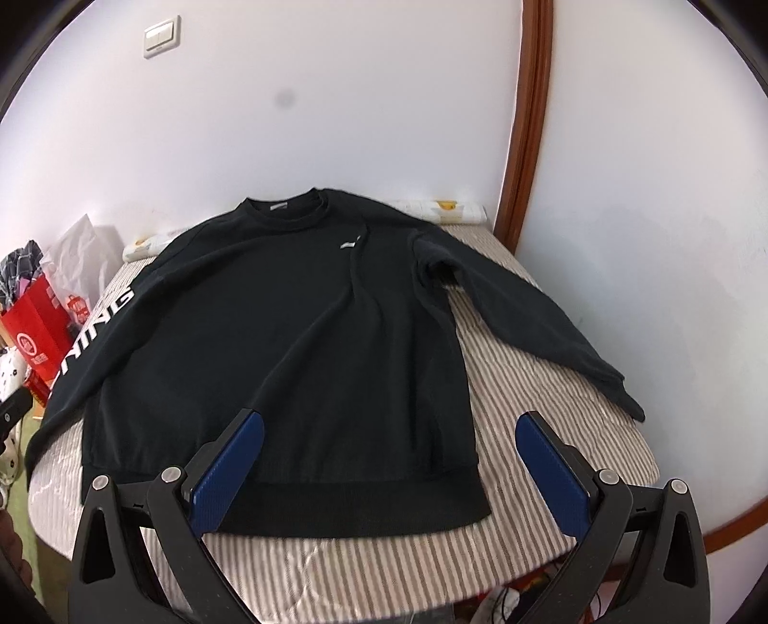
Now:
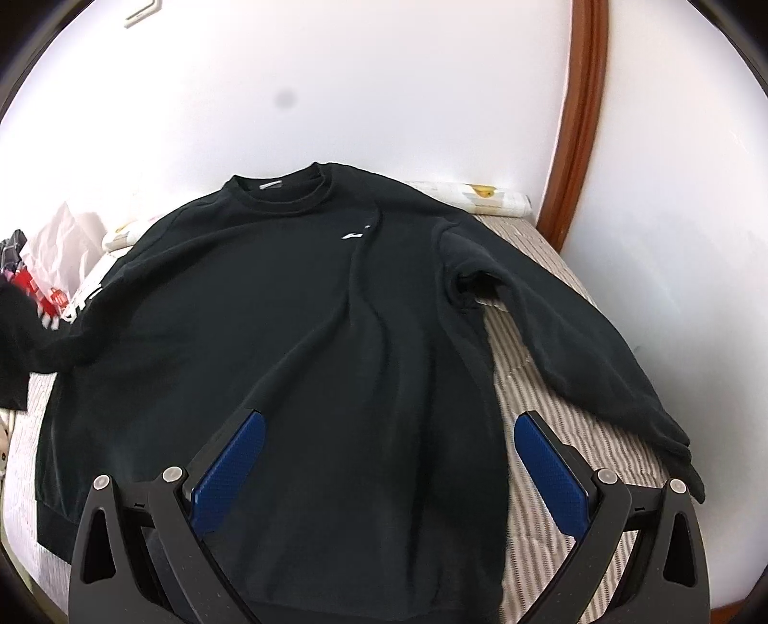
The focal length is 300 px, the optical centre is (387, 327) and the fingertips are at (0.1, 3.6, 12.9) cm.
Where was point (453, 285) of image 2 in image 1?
[426, 277]
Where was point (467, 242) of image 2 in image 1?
[435, 246]
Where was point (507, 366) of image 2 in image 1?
[465, 325]
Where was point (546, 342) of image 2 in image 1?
[493, 308]
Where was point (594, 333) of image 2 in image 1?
[535, 304]
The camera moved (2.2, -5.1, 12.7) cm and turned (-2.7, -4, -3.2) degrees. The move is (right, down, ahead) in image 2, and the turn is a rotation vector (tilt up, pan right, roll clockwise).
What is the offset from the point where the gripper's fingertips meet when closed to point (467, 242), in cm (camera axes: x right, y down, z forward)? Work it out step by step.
Same point in image 1: (435, 246)
Lens distortion: small
With the camera's turn undone = (435, 246) rotated by (2.7, 4, 3.2) degrees = (463, 233)
Shift in y = 233 - 242 = -9 px, too small to triangulate
Depth by eye ≈ 32.7 cm
Right of the camera ≈ 9.3 cm
Down from the camera ≈ -9.8 cm
Offset = (right, down, depth) - fingertips = (9.3, -9.8, 32.7) - (0.1, 3.6, 12.9) = (9.2, -13.4, 19.8) cm
Between the fingers? no
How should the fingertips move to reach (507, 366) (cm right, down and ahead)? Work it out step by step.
Same point in image 1: (465, 325)
Lens distortion: small
With the camera's turn undone = (465, 325) rotated by (2.7, 4, 3.2) degrees = (488, 316)
Shift in y = 316 - 366 = -50 px
Pixels from centre = 316 - 327 = -11 px
Depth = (focal length * move down - pixels from centre * move ahead) / shift = (300 * (-5.1) - (-11) * 12.7) / (-50) = (-1530 - (-139.7)) / (-50) = -1390.3 / (-50) = 27.8 cm
Right of the camera ≈ 11.9 cm
Down from the camera ≈ 3.9 cm
Offset = (right, down, depth) - fingertips = (11.9, 3.9, 27.8) - (0.1, 3.6, 12.9) = (11.8, 0.3, 14.9) cm
Between the fingers? no
